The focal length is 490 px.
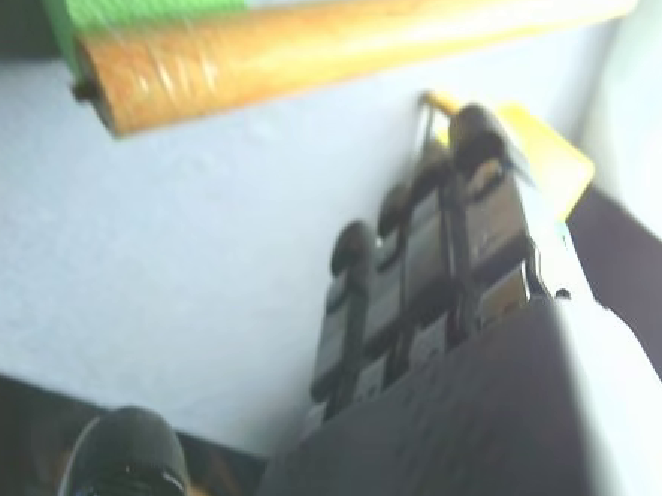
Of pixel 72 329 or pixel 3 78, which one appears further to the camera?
pixel 72 329

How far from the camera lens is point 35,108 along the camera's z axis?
0.228 meters

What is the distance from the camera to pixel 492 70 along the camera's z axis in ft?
1.154

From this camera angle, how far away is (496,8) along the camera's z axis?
0.205 meters

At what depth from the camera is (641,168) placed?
42.2cm

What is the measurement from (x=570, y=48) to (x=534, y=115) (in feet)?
0.175

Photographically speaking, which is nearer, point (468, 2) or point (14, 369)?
point (468, 2)

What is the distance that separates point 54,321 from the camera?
307mm

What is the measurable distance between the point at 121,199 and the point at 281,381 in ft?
0.937

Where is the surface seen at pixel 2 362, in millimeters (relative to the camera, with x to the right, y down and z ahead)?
(-198, 70, 307)

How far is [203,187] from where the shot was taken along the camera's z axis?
0.972 ft

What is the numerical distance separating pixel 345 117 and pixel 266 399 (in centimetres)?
32.2

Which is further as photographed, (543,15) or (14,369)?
(14,369)

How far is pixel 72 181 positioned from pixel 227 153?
7.8 cm

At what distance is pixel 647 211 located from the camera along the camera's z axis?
1.426ft

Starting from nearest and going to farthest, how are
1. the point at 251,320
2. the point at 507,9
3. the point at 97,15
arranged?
the point at 97,15, the point at 507,9, the point at 251,320

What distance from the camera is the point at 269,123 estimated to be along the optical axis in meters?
0.289

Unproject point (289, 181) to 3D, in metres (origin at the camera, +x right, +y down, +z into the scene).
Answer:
(-0.026, -0.042, 0.325)

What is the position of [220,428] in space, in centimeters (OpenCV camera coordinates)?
(-11.5, 18.7, 50.4)

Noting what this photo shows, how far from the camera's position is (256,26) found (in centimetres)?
16.1

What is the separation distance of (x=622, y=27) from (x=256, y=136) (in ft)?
1.001

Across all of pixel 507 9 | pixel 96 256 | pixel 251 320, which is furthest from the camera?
pixel 251 320

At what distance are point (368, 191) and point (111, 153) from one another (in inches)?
6.95
